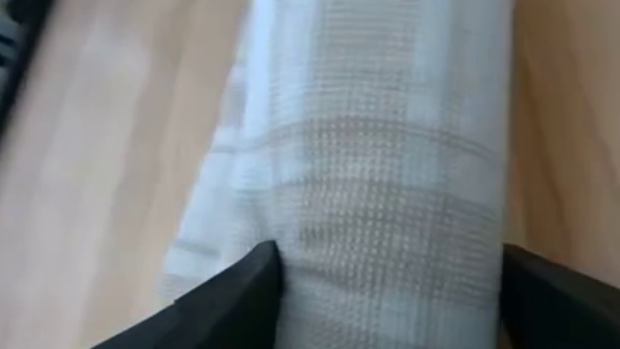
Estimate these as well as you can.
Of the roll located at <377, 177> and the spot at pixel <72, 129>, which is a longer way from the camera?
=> The spot at pixel <72, 129>
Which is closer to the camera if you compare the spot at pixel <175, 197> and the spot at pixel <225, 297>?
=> The spot at pixel <225, 297>
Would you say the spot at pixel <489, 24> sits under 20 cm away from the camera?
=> Yes
